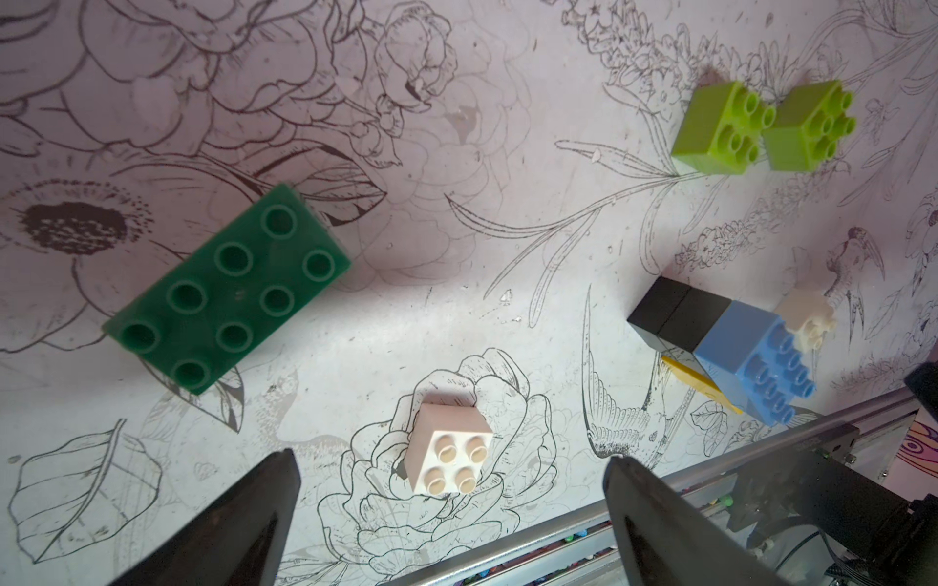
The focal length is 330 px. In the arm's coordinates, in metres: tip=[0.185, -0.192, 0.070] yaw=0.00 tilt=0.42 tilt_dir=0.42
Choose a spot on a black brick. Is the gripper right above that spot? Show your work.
Black brick: pixel (675, 315)
Where the gripper would land: (403, 367)
Error right in the picture ~ 0.142 m
Error up in the picture ~ 0.011 m
Picture right, in the arm's axes = (cos(yaw), sin(yaw)) = (cos(0.00), sin(0.00)) = (1.000, 0.000)
Picture up, in the arm's axes = (-sin(yaw), cos(yaw)) = (0.000, 1.000)
Move = error right * picture right + error up * picture up = 0.142 * (1.000, 0.000) + 0.011 * (0.000, 1.000) = (0.142, 0.011) m
New position = tip + move = (0.185, -0.192) + (0.142, 0.011) = (0.327, -0.181) m
Length of the move = sqrt(0.142**2 + 0.011**2) = 0.142 m
Lined up (within 0.02 m)? 0.142 >= 0.02, so no
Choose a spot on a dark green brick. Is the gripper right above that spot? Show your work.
Dark green brick: pixel (229, 289)
Where the gripper would land: (403, 367)
Error right in the picture ~ -0.055 m
Error up in the picture ~ 0.048 m
Picture right, in the arm's axes = (cos(yaw), sin(yaw)) = (cos(0.00), sin(0.00)) = (1.000, 0.000)
Picture up, in the arm's axes = (-sin(yaw), cos(yaw)) = (0.000, 1.000)
Move = error right * picture right + error up * picture up = -0.055 * (1.000, 0.000) + 0.048 * (0.000, 1.000) = (-0.055, 0.048) m
New position = tip + move = (0.185, -0.192) + (-0.055, 0.048) = (0.130, -0.144) m
Length of the move = sqrt((-0.055)**2 + 0.048**2) = 0.073 m
Lined up (within 0.02 m)? 0.073 >= 0.02, so no
